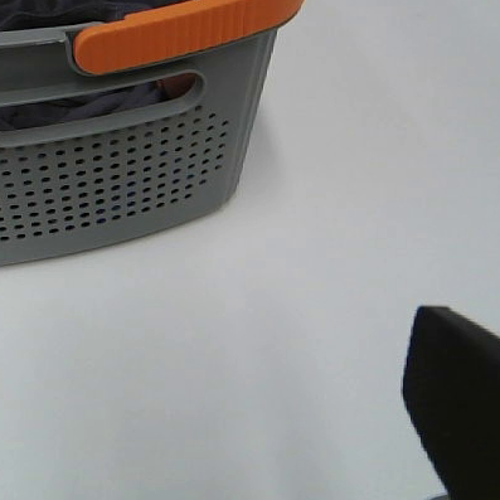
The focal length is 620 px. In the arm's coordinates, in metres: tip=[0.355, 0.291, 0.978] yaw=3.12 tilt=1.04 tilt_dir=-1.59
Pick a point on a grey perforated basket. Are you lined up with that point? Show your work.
Grey perforated basket: at (91, 185)
Where the gripper would land if it went straight down: below the picture
Gap right in the picture ≈ -0.038 m
Gap up in the picture ≈ 0.183 m
Picture right, in the arm's axes = (cos(yaw), sin(yaw)) = (cos(3.12), sin(3.12)) = (-1.000, 0.022)
Picture up, in the arm's axes = (-sin(yaw), cos(yaw)) = (-0.022, -1.000)
Move = gap right × picture right + gap up × picture up = -0.038 × (-1.000, 0.022) + 0.183 × (-0.022, -1.000) = (0.034, -0.184) m
New position = tip + move = (0.355, 0.291) + (0.034, -0.184) = (0.389, 0.107) m
Distance to move = √(0.034² + (-0.184)²) = 0.187 m
Lined up (within 0.02 m)? 0.187 ≥ 0.02, so no
